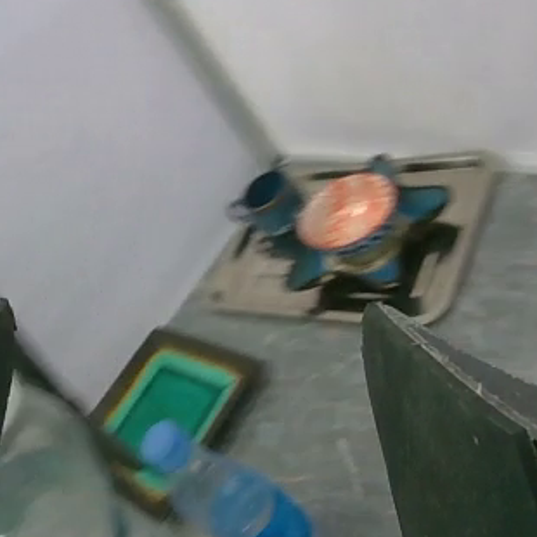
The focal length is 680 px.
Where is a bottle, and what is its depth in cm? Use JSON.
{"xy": [222, 496], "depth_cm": 51.1}
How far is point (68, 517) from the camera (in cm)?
24.7
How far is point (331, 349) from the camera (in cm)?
75.0
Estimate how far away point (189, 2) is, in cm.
95.6
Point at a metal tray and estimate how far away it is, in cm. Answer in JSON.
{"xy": [245, 283], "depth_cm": 91.3}
